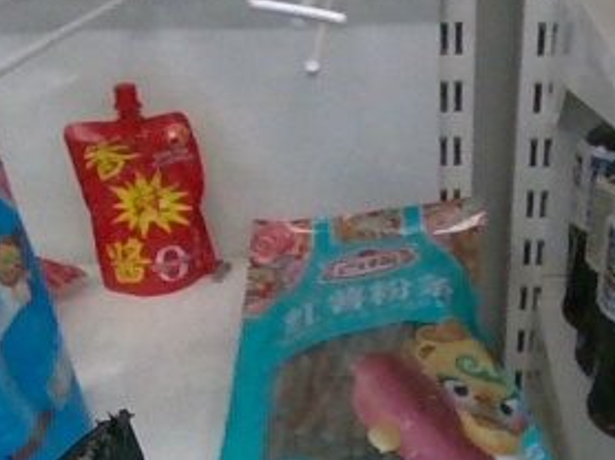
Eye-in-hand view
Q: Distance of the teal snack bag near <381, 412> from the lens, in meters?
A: Around 0.529 meters.
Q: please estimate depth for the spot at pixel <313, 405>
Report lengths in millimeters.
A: Looks like 563 millimeters.
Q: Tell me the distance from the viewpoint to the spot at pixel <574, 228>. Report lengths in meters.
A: I'd say 0.730 meters.
